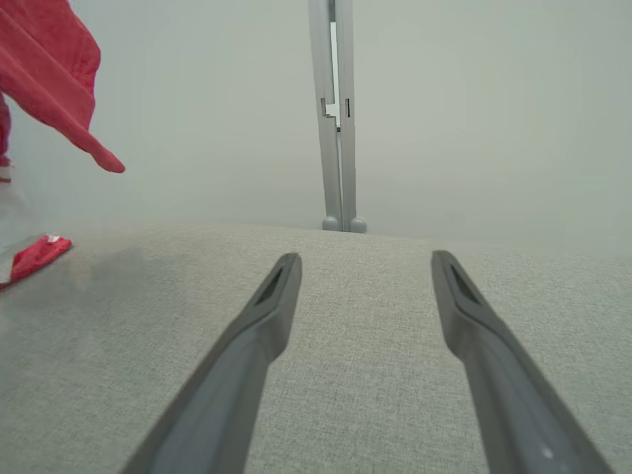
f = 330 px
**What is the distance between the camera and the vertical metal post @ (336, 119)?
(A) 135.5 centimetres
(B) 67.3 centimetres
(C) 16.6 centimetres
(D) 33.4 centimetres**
(B)

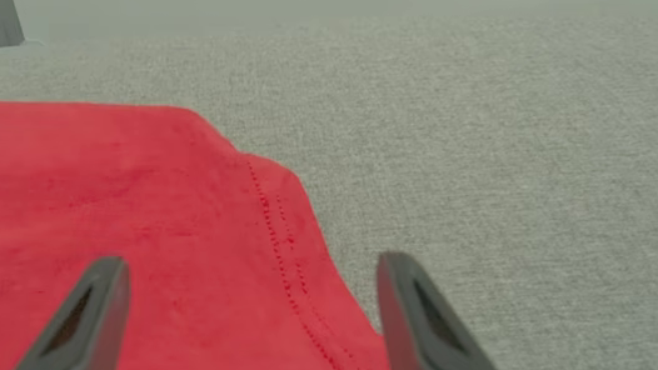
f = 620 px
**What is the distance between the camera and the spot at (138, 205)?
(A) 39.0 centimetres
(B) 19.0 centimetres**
(B)

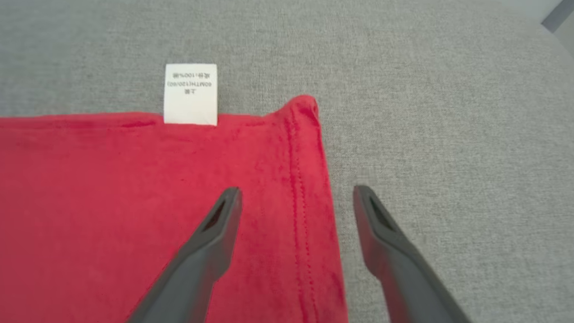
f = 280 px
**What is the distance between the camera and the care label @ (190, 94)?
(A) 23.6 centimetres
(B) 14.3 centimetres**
(B)

